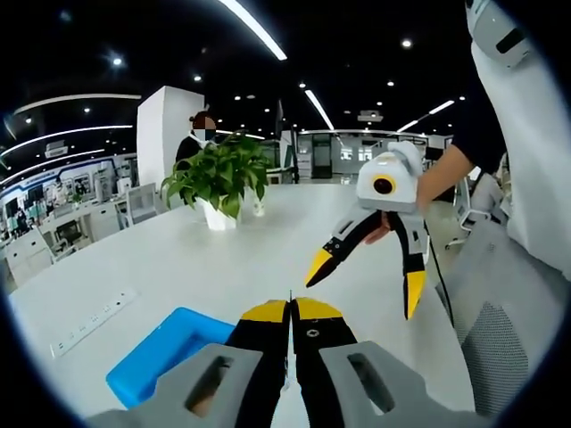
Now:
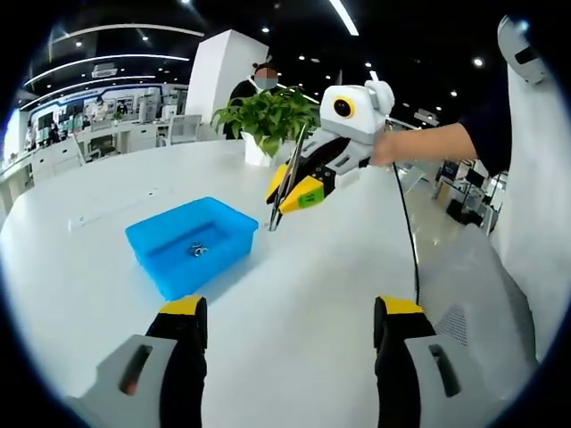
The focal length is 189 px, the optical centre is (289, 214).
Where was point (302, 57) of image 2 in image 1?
[237, 97]
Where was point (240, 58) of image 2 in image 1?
[178, 114]
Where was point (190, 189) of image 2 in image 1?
[159, 286]
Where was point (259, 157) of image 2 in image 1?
[222, 220]
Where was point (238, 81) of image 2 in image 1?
[180, 139]
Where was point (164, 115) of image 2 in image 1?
[120, 190]
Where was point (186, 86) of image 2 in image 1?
[134, 155]
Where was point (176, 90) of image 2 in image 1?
[127, 160]
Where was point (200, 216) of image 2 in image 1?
[179, 331]
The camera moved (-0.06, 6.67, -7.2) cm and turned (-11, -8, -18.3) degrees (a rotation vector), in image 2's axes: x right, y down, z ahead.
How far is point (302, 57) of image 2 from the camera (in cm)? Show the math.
Same point in image 1: (237, 97)
Lens distortion: too large to triangulate
Depth ~ 311.7 cm
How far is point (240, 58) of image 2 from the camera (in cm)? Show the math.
Same point in image 1: (178, 114)
Lens distortion: too large to triangulate
Depth ~ 235.9 cm
